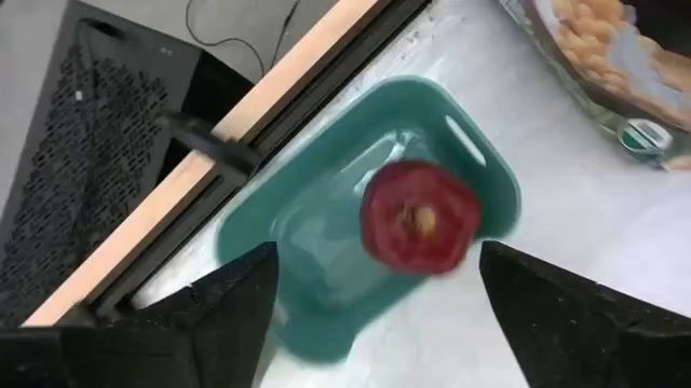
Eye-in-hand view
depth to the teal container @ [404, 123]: 0.216 m
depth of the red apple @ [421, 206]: 0.157 m
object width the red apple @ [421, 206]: 0.054 m
